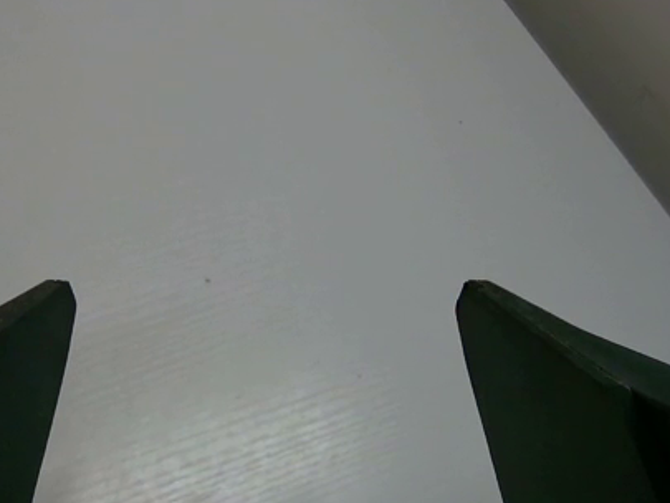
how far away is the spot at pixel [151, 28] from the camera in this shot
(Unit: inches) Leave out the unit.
14.8
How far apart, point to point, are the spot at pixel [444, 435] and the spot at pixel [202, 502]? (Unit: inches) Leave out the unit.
4.6
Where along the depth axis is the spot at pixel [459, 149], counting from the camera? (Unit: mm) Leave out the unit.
413
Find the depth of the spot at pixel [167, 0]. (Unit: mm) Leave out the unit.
392
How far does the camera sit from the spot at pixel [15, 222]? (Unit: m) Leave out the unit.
0.292
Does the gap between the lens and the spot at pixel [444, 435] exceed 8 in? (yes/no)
yes
